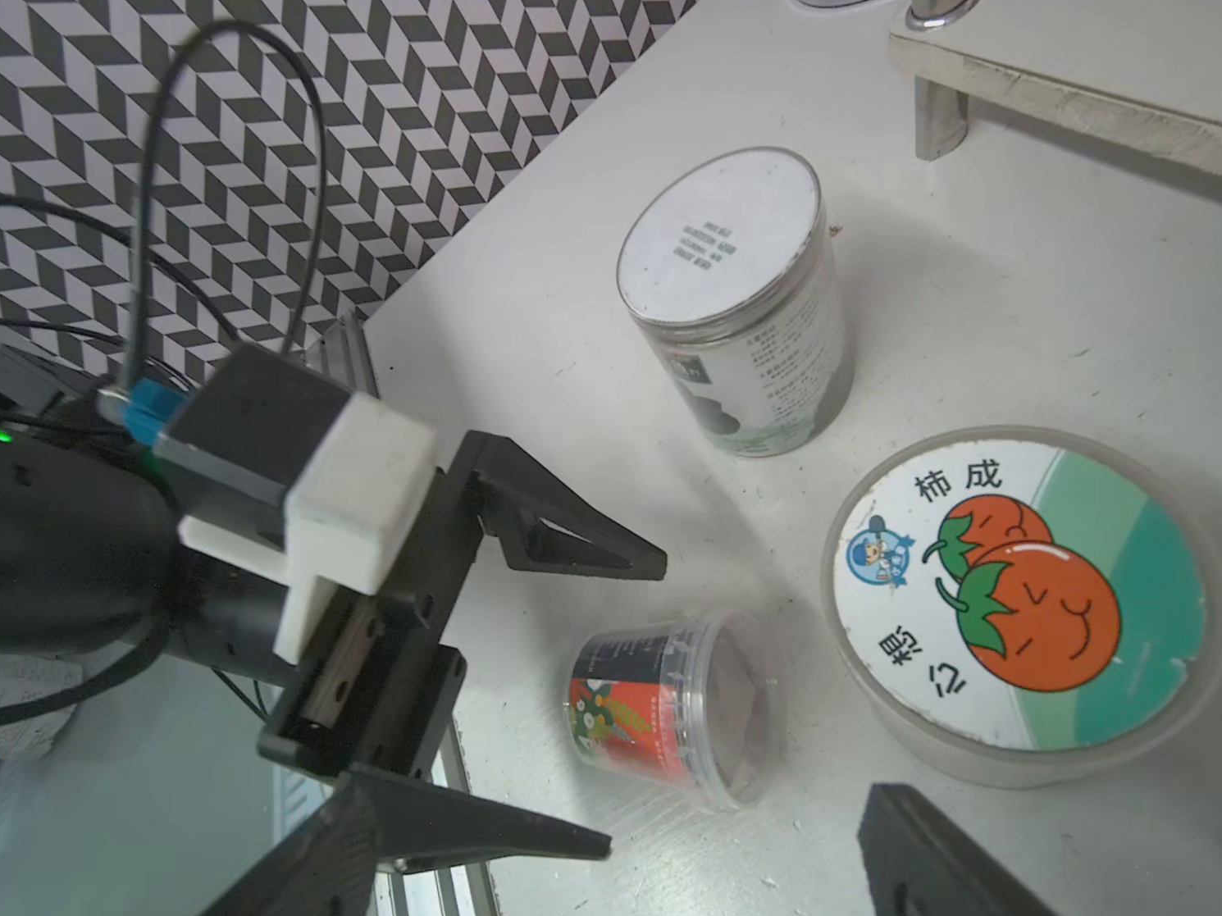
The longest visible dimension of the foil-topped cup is 3.3 in.
